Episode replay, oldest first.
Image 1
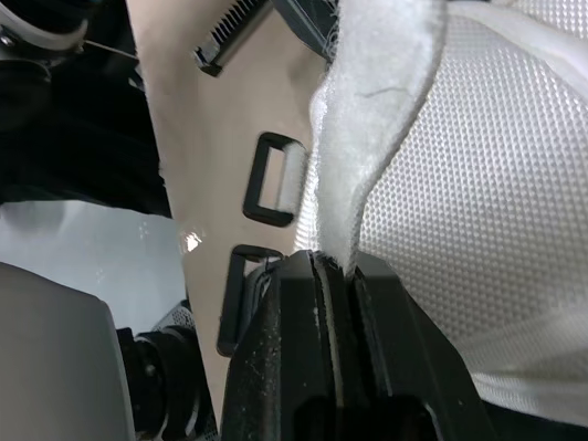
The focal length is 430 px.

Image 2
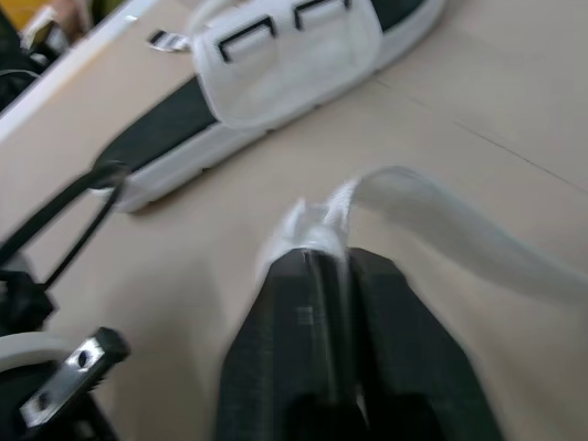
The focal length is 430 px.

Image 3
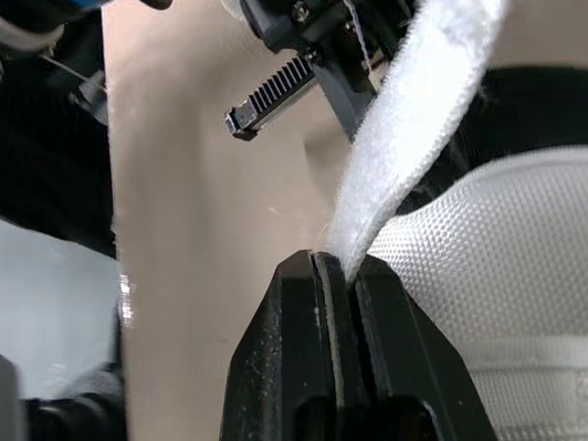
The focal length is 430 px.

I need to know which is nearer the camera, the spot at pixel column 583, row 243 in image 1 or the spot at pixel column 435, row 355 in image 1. The spot at pixel column 435, row 355 in image 1
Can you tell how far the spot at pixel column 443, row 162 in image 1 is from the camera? 118 mm
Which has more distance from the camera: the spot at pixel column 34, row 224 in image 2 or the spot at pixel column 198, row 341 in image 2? The spot at pixel column 198, row 341 in image 2
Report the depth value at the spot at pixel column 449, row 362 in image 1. 62 mm
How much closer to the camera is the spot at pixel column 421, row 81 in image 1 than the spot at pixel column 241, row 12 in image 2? 187 mm
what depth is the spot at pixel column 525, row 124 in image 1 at 107 mm
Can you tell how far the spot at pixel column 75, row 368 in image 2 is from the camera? 150 mm
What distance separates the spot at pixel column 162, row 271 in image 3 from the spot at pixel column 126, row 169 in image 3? 81 mm
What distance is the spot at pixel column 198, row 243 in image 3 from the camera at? 218 mm
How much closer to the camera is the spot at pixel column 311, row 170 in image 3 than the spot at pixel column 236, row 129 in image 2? 98 mm
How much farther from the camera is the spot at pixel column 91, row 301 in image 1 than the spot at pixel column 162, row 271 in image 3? 84 mm
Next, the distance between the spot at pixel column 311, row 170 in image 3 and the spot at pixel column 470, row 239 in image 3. 105 mm
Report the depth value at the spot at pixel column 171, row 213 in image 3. 234 mm
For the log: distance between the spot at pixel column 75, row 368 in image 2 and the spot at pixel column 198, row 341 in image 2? 77 mm
